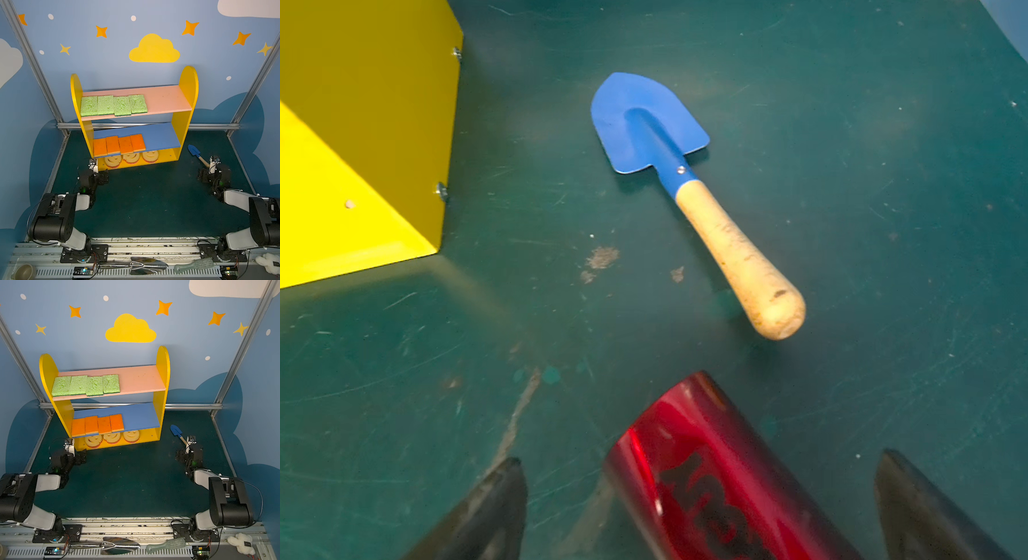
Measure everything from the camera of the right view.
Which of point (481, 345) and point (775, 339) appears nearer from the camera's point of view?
point (775, 339)

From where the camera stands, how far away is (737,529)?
111 millimetres

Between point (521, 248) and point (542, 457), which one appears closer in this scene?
point (542, 457)

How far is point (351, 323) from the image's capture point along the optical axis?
8.29 inches

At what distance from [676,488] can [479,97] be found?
273 millimetres

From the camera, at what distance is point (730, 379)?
0.572 feet

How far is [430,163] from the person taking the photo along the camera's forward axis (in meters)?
0.228

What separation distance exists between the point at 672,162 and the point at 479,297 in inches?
4.78

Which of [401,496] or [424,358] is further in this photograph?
[424,358]

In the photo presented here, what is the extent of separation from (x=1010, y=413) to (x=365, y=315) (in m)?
0.304

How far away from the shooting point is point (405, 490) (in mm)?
172

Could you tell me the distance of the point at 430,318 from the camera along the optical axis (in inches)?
8.14

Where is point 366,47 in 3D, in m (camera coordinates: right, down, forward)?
(-0.133, -0.102, 0.188)

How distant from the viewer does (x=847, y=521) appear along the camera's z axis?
146 millimetres

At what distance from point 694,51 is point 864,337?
0.226m

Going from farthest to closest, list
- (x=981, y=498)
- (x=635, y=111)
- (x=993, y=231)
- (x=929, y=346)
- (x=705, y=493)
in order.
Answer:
(x=635, y=111)
(x=993, y=231)
(x=929, y=346)
(x=981, y=498)
(x=705, y=493)

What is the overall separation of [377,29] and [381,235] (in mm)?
96

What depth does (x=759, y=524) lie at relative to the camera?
110 millimetres

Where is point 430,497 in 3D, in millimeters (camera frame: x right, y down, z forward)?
(-88, 80, 170)

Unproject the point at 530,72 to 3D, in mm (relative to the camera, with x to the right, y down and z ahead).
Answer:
(-89, -144, 286)

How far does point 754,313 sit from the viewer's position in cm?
15.6

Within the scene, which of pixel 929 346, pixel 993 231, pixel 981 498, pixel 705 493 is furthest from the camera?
pixel 993 231

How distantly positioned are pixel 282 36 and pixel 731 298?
19.7 centimetres
